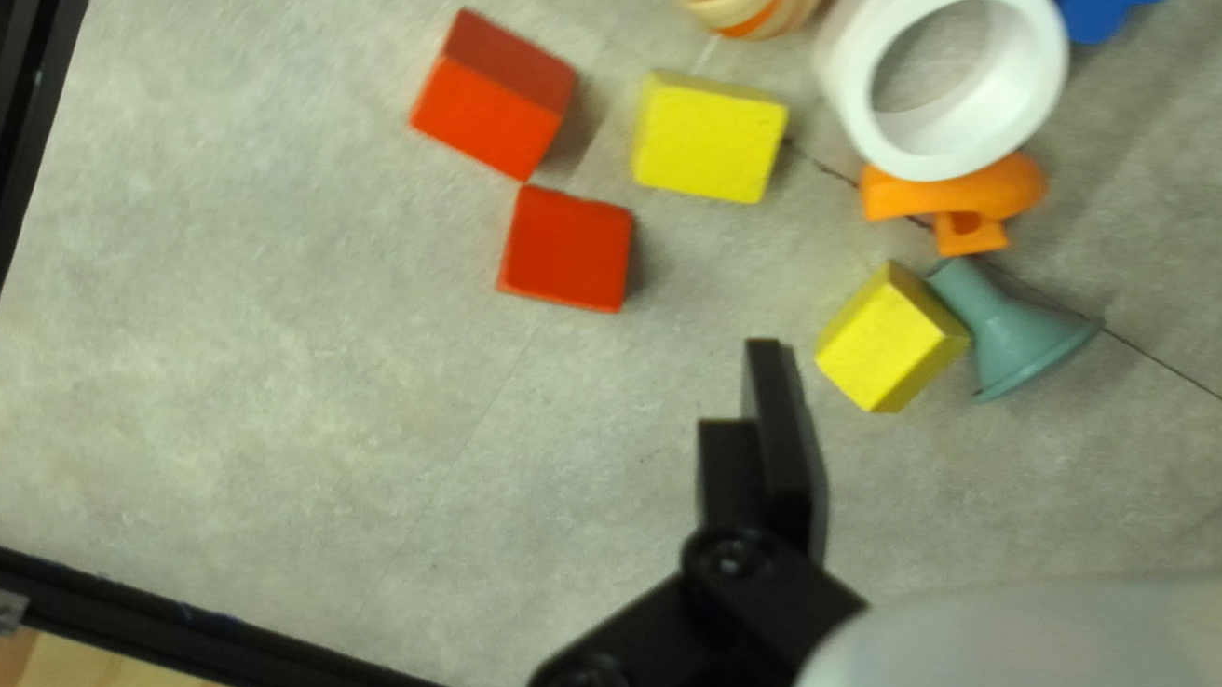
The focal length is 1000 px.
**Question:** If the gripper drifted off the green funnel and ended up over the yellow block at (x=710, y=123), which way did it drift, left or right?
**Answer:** Left.

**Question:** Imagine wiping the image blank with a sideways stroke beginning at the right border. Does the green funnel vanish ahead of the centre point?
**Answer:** Yes.

